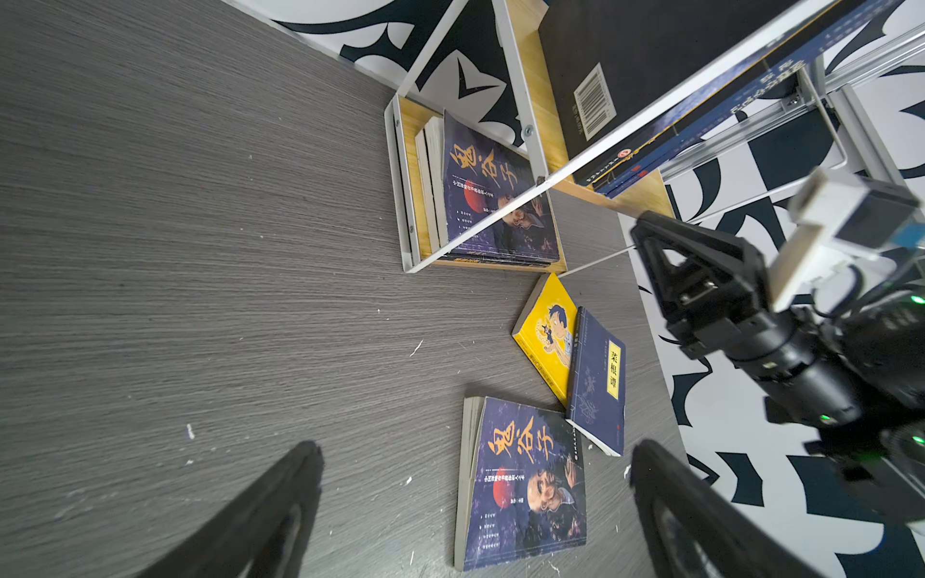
How much lateral travel brings the tool tip in line with the yellow cartoon book at (x=544, y=328)? Tell me briefly. 11.1 cm right.
Left/right offset of the portrait book at (x=521, y=514) with respect to the end effector? Tell me briefly. Around 5.7 cm right.
Give the along-axis distance from the fingertip plane to the portrait book at (x=521, y=514). Tell me briefly. Around 15.4 cm to go.
